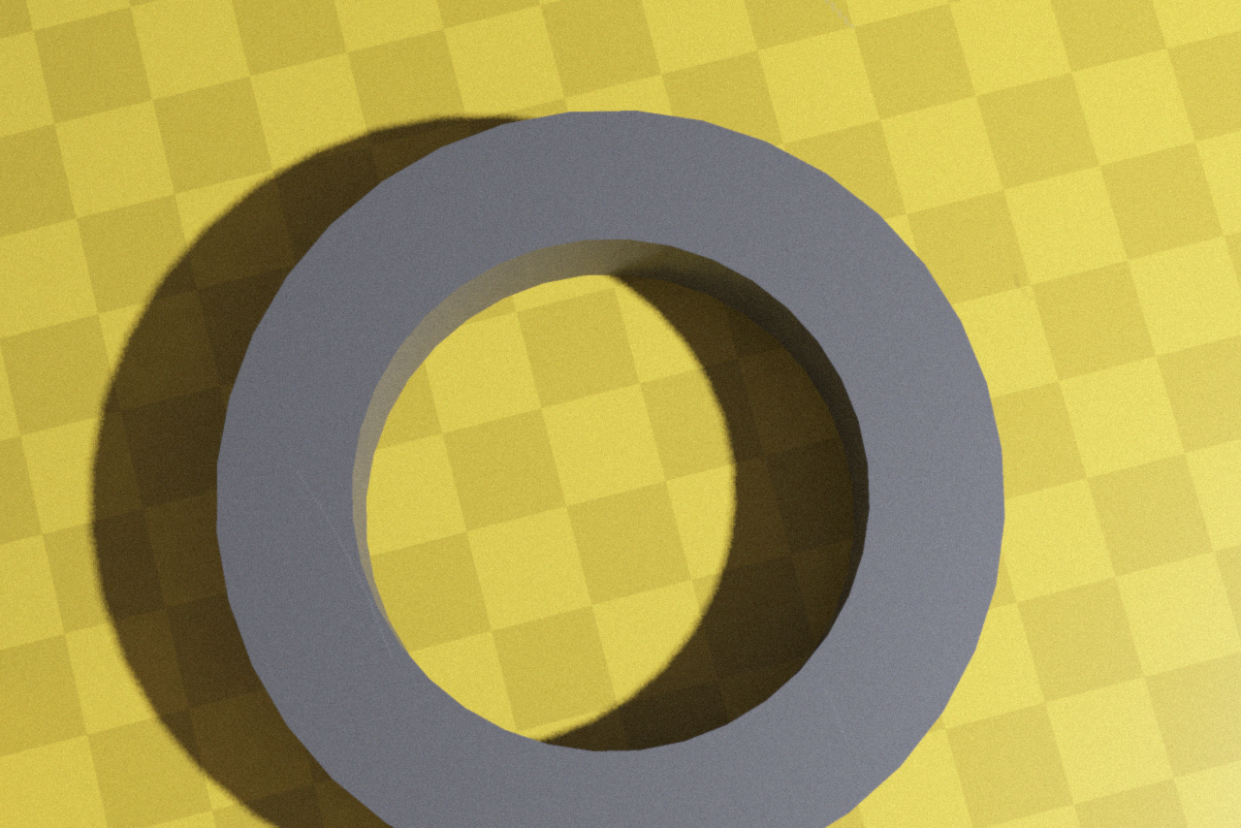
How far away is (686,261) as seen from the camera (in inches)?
15.88

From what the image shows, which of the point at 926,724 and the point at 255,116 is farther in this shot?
the point at 255,116

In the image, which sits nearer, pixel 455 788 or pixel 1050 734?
pixel 455 788

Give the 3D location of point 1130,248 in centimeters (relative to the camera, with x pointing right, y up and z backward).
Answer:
(8.1, 2.6, -42.2)

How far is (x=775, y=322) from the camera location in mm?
410

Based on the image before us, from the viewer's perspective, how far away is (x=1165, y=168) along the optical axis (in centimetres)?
42.5

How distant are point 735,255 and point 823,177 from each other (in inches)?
0.70

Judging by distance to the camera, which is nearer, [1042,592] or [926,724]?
[926,724]

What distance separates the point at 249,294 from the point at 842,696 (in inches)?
4.48

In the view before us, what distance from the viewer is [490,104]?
0.425 meters

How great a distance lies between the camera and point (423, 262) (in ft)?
1.300

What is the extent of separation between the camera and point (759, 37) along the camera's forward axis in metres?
0.428

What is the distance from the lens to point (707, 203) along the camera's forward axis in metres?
0.398

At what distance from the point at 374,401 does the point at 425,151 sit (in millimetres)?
48

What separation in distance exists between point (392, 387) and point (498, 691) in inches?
1.95

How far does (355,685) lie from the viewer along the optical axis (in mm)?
386

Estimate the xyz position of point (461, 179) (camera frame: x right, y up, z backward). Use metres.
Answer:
(-0.024, 0.035, -0.399)

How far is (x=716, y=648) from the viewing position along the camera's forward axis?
411 millimetres

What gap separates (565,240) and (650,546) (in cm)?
5.1

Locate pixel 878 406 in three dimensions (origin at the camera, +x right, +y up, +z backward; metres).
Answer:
(0.038, 0.001, -0.393)

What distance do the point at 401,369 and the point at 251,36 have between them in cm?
6.3
